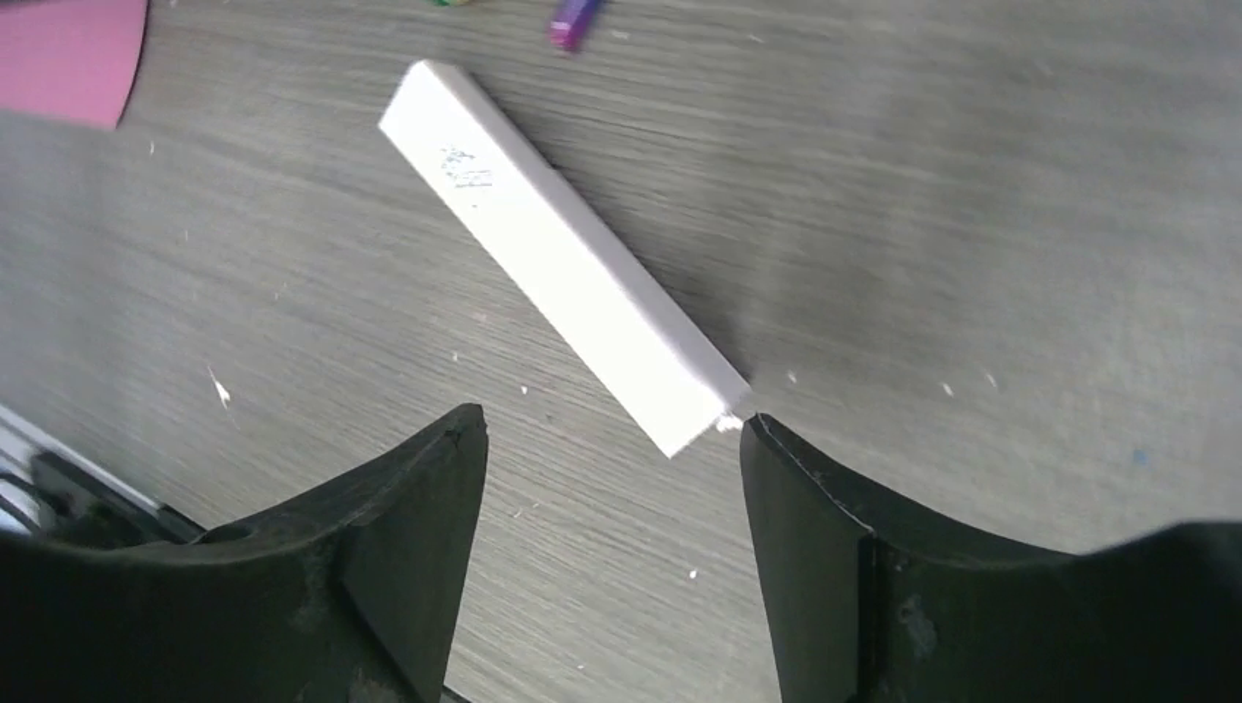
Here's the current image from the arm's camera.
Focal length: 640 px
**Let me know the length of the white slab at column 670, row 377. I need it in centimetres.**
Estimated 15.2 centimetres.

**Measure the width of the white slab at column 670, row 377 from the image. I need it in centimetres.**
roughly 3.4 centimetres

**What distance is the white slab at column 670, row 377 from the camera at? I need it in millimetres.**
I'd estimate 195 millimetres.

